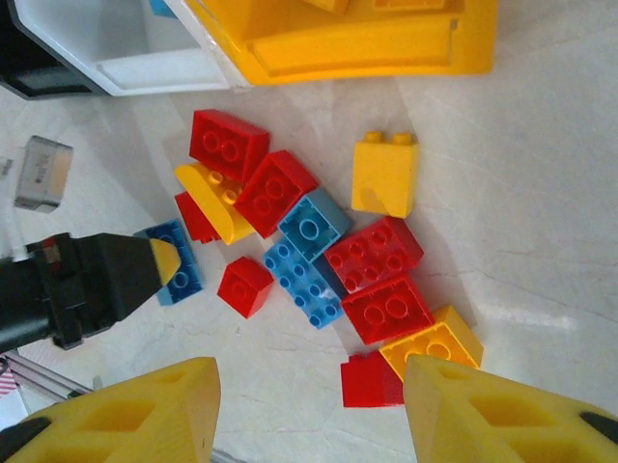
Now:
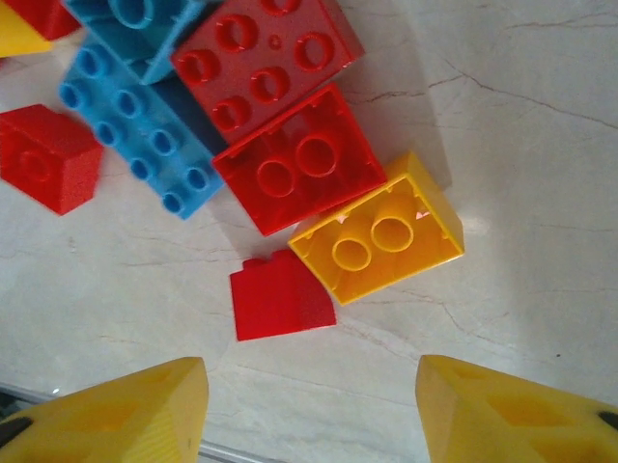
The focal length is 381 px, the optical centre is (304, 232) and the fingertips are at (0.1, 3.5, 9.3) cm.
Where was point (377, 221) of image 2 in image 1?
[430, 345]
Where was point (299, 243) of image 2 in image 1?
[385, 351]
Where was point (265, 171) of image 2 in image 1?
[368, 311]
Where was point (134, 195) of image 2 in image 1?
[285, 309]
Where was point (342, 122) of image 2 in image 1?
[410, 293]
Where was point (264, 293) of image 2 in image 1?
[362, 378]
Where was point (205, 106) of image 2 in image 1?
[340, 277]
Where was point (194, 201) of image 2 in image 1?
[326, 320]
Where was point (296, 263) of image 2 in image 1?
[383, 362]
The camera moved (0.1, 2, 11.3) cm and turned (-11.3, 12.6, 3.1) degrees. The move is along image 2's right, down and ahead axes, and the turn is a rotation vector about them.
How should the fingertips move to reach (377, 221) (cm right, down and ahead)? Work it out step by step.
Match in image 1: (430, 345)
Lens distortion: small
With the camera's turn undone = (430, 345) rotated by (11.3, -12.6, -3.1) degrees = (343, 259)
Parallax in y = 259 - 221 = 38 px
Pixels from centre = 259 - 232 = 27 px
Depth = (focal length * move down - pixels from centre * move ahead) / parallax = (381 * 2 - 27 * 11.3) / 38 = (762 - 305.1) / 38 = 456.9 / 38 = 12.0 cm
Right of the camera = (x - centre x) * depth / focal length = (377 - 304) * 12.0 / 381 = 2.3 cm
Down from the camera = (y - centre y) * depth / focal length = (221 - 232) * 12.0 / 381 = -0.3 cm
From the fingertips = (right, down, depth) - fingertips = (2.3, -0.3, 12.0) - (0.1, 3.5, 9.3) = (2.2, -3.8, 2.7) cm
Between the fingers? no
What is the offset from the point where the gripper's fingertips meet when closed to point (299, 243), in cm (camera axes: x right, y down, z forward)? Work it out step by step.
Match in image 1: (385, 351)
Lens distortion: small, but the point shifts too little to triangulate reliably
Estimated depth ~ 13.1 cm
Right of the camera = (x - centre x) * depth / focal length = (299 - 304) * 13.1 / 381 = -0.2 cm
Down from the camera = (y - centre y) * depth / focal length = (243 - 232) * 13.1 / 381 = 0.4 cm
From the fingertips = (right, down, depth) - fingertips = (-0.2, 0.4, 13.1) - (0.1, 3.5, 9.3) = (-0.3, -3.1, 3.8) cm
Between the fingers? no
